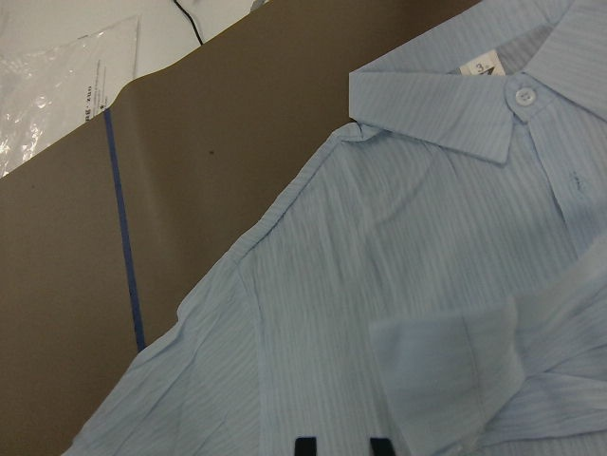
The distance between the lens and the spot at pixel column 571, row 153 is 10.9 in.
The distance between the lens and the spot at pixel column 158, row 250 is 16.4 in.
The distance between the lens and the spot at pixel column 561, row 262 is 10.6 in.
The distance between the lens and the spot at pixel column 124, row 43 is 25.9 in.
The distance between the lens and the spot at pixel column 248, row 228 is 14.8 in.
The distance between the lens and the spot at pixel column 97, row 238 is 18.0 in.
